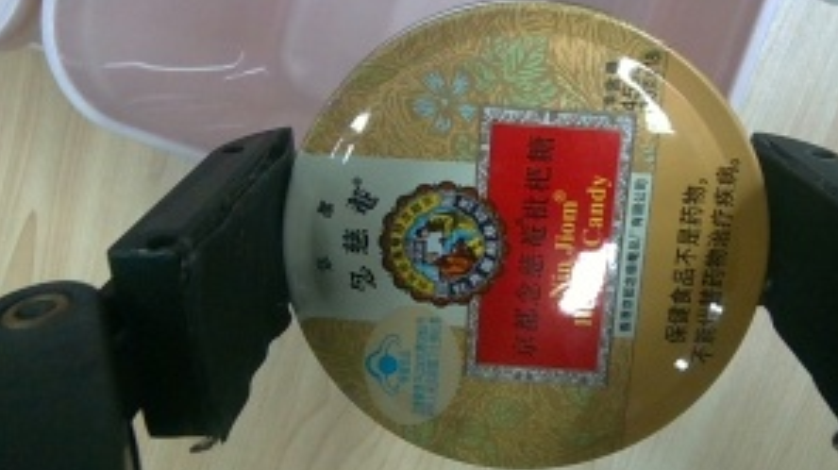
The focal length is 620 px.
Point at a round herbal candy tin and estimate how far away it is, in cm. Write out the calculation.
Location: (525, 202)
Edges: (287, 233), (765, 233)
Size in pixels = 765 - 287 = 478 px
Actual size ~ 6.8 cm
Depth = focal length * actual size / size in pixels = 620 * 6.8 / 478 = 8.8 cm
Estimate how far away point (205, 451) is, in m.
0.291
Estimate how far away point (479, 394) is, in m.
0.090
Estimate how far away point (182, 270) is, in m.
0.065
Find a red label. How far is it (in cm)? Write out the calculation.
Location: (550, 162)
Edges: (540, 367), (558, 127)
Size in pixels = sqrt((558 - 540)**2 + (367 - 127)**2) = 241 px
Actual size ~ 3.5 cm
Depth = focal length * actual size / size in pixels = 620 * 3.5 / 241 = 9.0 cm
